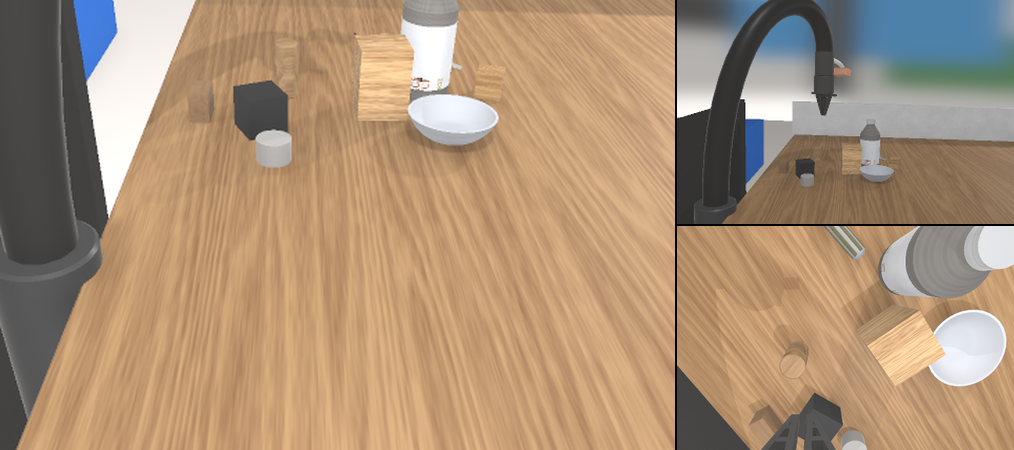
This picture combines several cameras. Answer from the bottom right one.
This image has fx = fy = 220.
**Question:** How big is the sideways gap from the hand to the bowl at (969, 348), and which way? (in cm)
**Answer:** right by 22.0

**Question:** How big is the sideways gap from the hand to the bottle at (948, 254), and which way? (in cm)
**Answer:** right by 10.0

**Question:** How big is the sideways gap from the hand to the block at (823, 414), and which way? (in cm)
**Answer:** right by 1.6

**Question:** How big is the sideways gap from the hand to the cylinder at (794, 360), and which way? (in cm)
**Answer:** left by 1.5

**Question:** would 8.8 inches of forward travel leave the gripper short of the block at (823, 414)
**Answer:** no

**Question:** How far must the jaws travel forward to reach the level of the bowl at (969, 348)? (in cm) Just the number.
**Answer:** 16.3

